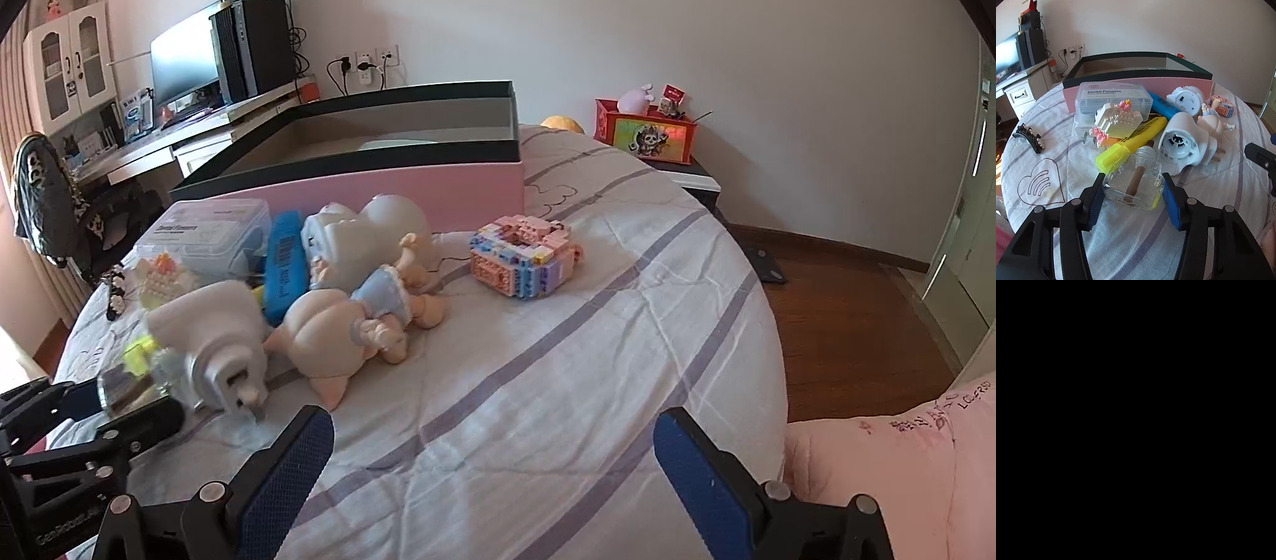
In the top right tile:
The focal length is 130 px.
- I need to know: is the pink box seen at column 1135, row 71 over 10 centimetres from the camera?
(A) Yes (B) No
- A
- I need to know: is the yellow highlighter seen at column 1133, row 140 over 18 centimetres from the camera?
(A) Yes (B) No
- B
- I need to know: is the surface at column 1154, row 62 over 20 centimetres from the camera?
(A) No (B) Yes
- B
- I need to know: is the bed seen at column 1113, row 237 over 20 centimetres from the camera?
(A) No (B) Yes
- A
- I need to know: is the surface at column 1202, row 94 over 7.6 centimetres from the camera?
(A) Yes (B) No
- A
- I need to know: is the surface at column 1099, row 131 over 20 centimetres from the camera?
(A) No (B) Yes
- A
